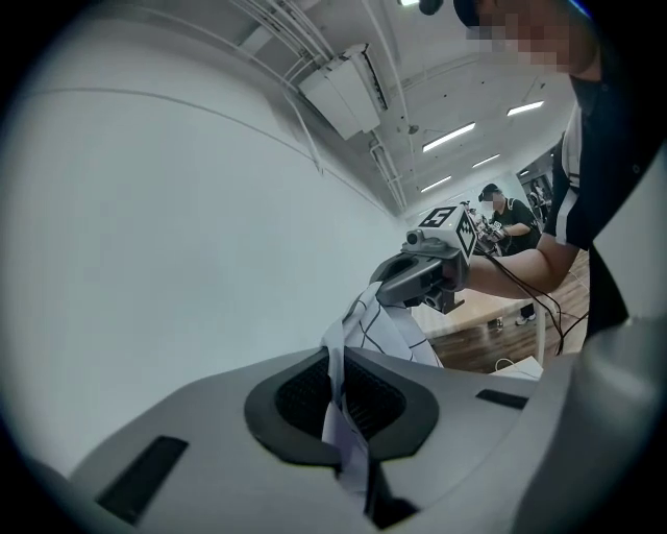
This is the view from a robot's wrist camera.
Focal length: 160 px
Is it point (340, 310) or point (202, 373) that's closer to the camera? point (202, 373)
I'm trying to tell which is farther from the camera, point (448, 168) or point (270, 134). point (448, 168)
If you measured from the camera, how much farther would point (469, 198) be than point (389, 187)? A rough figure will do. approx. 1.0 metres
